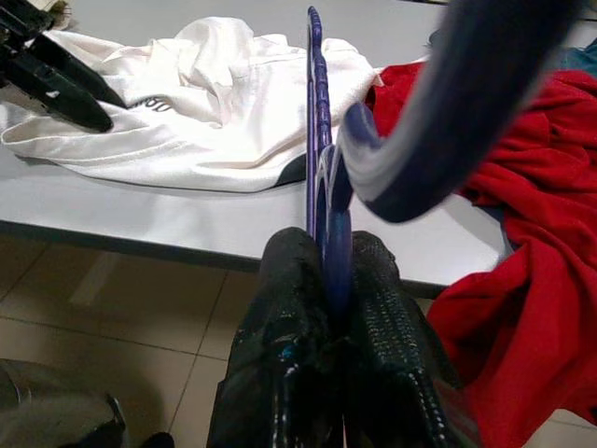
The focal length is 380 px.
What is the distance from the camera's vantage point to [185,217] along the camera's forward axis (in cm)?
26.6

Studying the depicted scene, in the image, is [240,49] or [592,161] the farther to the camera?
[240,49]

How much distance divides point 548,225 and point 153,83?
34.0cm

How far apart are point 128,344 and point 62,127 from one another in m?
0.754

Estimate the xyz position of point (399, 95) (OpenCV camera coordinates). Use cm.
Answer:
(8.9, -11.1, 33.1)

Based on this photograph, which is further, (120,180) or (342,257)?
(120,180)

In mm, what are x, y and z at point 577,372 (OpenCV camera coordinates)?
(141, 77, 189)

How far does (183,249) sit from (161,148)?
0.292ft

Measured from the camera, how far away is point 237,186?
286 millimetres

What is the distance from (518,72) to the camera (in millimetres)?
42

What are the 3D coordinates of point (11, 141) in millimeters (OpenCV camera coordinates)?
(-232, -64, 301)

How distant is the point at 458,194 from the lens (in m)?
0.307

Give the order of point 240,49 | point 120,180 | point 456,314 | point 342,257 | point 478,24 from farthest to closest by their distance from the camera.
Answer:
point 240,49, point 120,180, point 456,314, point 342,257, point 478,24

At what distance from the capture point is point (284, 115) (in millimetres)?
311

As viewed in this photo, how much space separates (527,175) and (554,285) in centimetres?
11.6

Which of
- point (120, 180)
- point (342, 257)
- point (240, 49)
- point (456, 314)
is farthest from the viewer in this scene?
point (240, 49)

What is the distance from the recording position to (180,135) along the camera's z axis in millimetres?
295

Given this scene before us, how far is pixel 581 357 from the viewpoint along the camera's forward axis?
0.193m

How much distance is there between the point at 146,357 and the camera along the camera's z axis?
0.892m

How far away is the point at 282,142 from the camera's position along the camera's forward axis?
0.993 ft

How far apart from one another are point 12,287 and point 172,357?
0.527 meters

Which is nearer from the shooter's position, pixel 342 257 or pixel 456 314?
pixel 342 257

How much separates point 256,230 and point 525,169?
0.214 metres
